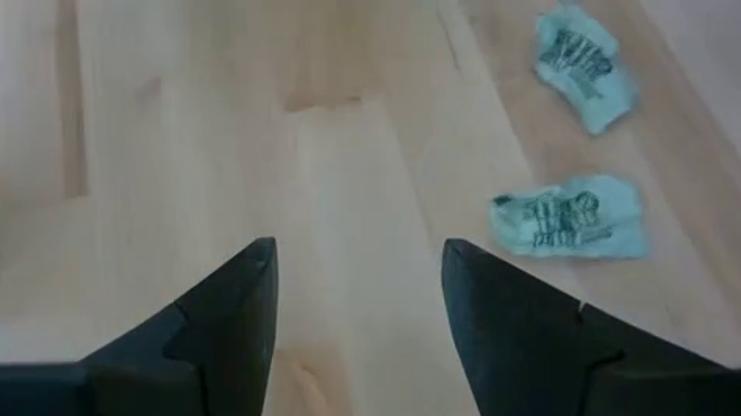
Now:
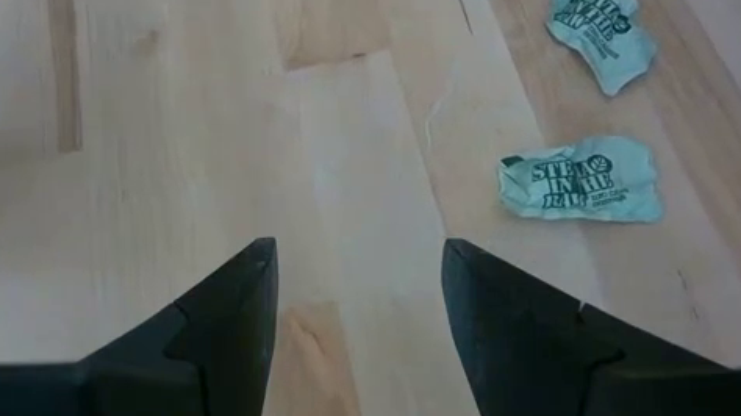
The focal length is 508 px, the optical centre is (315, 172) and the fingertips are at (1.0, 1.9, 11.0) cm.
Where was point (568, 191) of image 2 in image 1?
[557, 229]
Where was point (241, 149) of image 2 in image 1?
[243, 190]
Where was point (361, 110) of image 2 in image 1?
[358, 151]
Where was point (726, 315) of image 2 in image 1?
[715, 349]
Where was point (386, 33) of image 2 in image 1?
[381, 76]
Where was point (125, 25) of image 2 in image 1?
[129, 73]
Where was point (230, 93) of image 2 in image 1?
[231, 136]
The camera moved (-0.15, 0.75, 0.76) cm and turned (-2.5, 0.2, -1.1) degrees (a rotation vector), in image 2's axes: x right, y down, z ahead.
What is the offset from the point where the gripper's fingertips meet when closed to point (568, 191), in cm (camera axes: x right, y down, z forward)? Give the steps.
In image 1: (557, 229)
Lens distortion: small
Corrected for the turn = (557, 229) rotated by (2.5, -0.2, 1.1) degrees = (553, 211)
Disparity in y = 211 - 191 = 20 px
Pixels from centre = 211 - 172 = 39 px
Depth = (focal length · move down - pixels from centre · move ahead) / disparity = (508 · 0.75 - 39 · 0.76) / 20 = (381 - 29.64) / 20 = 351.36 / 20 = 17.6 cm
Right of the camera = (x - centre x) · depth / focal length = (568 - 315) · 17.6 / 508 = 8.8 cm
Down from the camera = (y - centre y) · depth / focal length = (191 - 172) · 17.6 / 508 = 0.7 cm
Offset = (right, down, depth) - fingertips = (8.8, 0.7, 17.6) - (1.0, 1.9, 11.0) = (7.8, -1.2, 6.6) cm
Between the fingers? no
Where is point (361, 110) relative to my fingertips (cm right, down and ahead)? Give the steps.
In image 1: (358, 151)
Lens distortion: small
Corrected for the turn = (358, 151) rotated by (2.5, -0.2, 1.1) degrees = (357, 130)
Disparity in y = 130 - 110 = 20 px
Pixels from centre = 130 - 172 = -42 px
Depth = (focal length · move down - pixels from centre · move ahead) / disparity = (508 · 0.75 - (-42) · 0.76) / 20 = (381 - (-31.92)) / 20 = 412.92 / 20 = 20.6 cm
Right of the camera = (x - centre x) · depth / focal length = (361 - 315) · 20.6 / 508 = 1.9 cm
Down from the camera = (y - centre y) · depth / focal length = (110 - 172) · 20.6 / 508 = -2.5 cm
Offset = (right, down, depth) - fingertips = (1.9, -2.5, 20.6) - (1.0, 1.9, 11.0) = (0.9, -4.4, 9.6) cm
Between the fingers? no
